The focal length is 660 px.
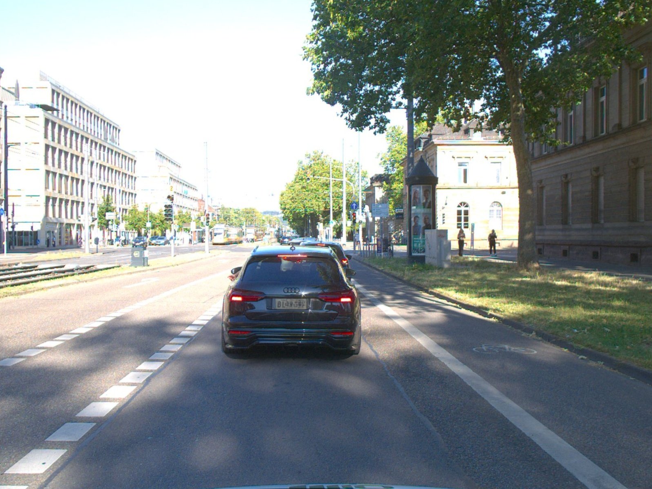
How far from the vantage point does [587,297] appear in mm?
14698

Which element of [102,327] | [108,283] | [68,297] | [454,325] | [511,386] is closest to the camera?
[511,386]

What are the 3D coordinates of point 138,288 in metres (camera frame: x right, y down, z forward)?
(-5.65, 1.25, 19.65)

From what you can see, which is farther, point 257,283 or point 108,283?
point 108,283

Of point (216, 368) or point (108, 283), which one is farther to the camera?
point (108, 283)

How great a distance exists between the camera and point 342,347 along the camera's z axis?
8115 millimetres

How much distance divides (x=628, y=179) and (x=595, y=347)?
69.5ft

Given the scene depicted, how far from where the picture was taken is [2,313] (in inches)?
498

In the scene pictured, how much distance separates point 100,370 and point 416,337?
16.3 ft

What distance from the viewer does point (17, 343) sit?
9411 millimetres

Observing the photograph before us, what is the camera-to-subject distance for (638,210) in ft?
91.0

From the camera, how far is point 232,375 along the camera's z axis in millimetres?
7608

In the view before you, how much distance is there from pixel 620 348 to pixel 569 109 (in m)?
28.6

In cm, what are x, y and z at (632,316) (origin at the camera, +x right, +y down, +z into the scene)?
(513, 115, 1120)

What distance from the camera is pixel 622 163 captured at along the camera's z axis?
28.3 m

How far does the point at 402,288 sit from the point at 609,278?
6156 millimetres

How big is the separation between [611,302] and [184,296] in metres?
10.1

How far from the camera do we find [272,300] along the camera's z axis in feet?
25.7

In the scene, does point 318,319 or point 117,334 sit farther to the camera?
point 117,334

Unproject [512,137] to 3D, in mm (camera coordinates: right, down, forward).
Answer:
(6847, -3733, 24402)

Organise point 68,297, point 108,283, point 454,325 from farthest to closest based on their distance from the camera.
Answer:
point 108,283 > point 68,297 > point 454,325

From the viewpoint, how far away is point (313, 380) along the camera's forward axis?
773 centimetres

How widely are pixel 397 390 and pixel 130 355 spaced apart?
3782 millimetres
